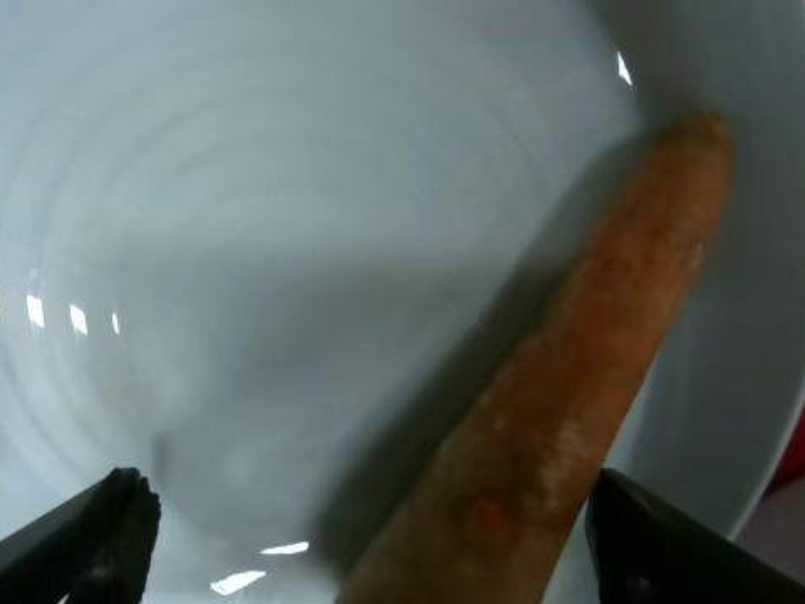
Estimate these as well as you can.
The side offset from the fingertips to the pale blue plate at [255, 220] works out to 1.9 centimeters to the left.
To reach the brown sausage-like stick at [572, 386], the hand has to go right.
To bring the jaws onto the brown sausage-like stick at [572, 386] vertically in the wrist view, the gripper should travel 2.1 centimeters up.
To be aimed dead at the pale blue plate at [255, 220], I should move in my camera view up.
